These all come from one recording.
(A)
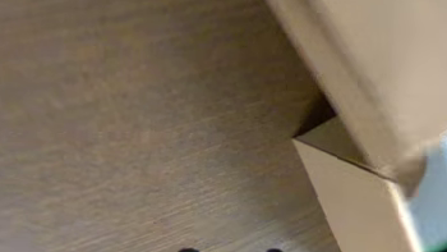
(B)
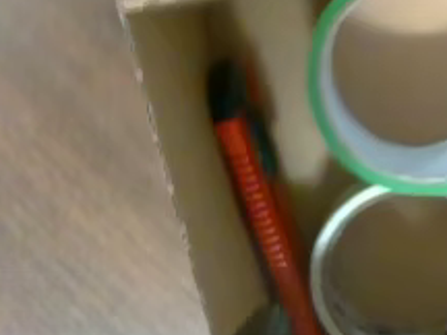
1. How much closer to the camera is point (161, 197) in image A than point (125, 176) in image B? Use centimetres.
7.3 centimetres.
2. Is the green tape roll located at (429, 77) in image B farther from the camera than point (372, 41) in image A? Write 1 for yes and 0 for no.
1
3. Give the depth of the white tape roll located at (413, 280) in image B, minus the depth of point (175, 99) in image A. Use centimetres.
6.7 centimetres.
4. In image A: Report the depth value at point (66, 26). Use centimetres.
22.7 centimetres.
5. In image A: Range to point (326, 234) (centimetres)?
28.4 centimetres.
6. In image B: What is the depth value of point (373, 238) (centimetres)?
31.2 centimetres.
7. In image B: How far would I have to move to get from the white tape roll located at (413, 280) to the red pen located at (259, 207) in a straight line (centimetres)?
8.5 centimetres.
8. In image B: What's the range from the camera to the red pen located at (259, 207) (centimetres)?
29.1 centimetres.
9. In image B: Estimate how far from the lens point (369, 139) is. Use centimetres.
28.9 centimetres.
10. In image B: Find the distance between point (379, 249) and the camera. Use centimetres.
31.3 centimetres.
